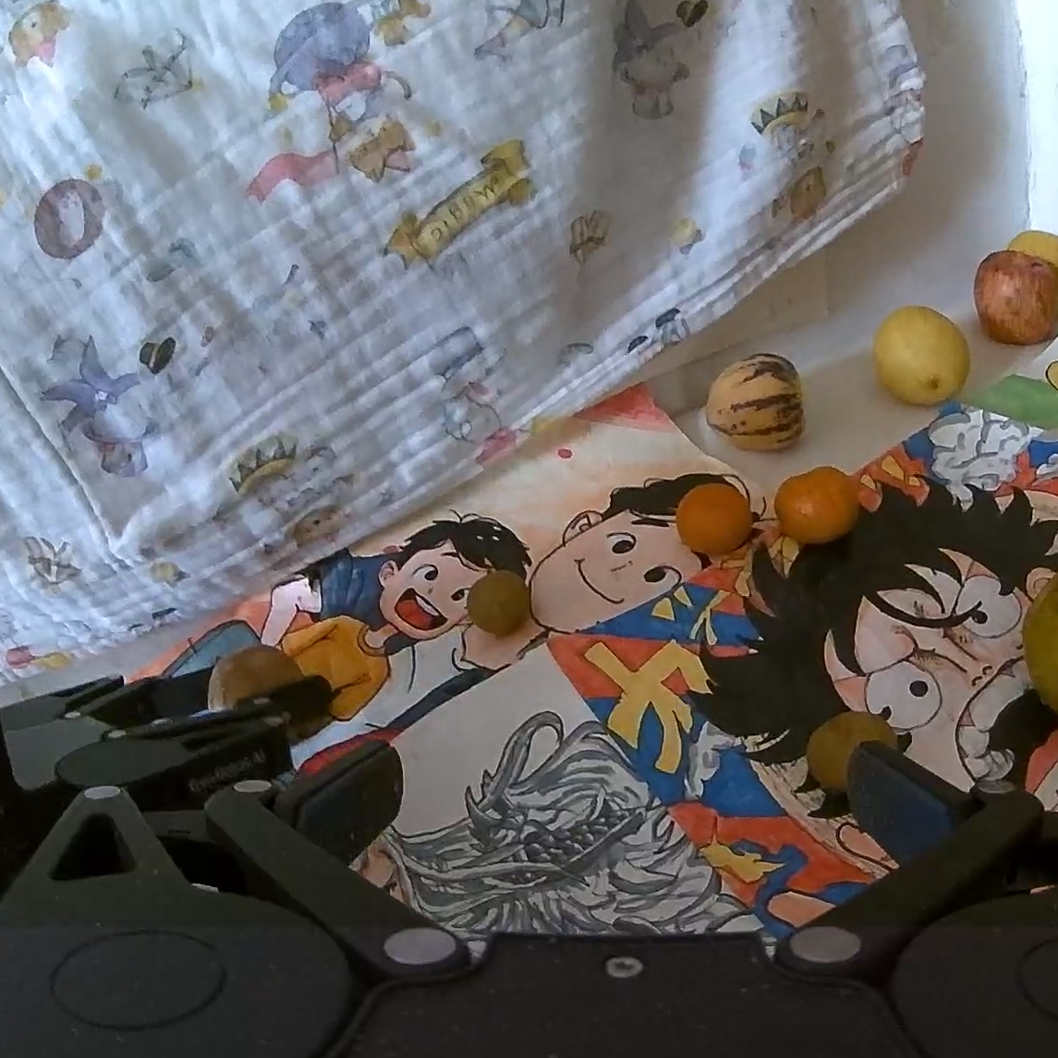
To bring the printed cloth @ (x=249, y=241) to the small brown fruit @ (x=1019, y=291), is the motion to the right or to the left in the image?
Right.
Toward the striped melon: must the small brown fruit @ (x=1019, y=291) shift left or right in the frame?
Left.
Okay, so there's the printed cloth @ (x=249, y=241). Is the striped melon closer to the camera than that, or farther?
Farther.
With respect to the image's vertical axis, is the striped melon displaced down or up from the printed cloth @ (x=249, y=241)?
Down.
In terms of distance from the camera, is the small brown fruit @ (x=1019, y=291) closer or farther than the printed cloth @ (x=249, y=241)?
Farther.
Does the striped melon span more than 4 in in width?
No.
